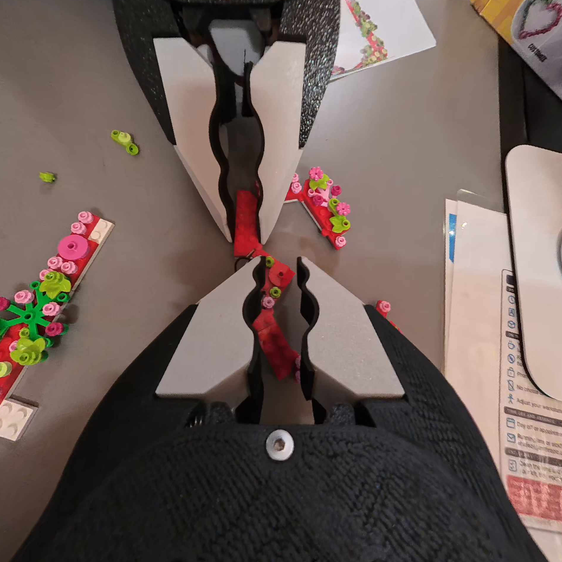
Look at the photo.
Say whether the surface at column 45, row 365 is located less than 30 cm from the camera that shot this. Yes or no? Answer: Yes
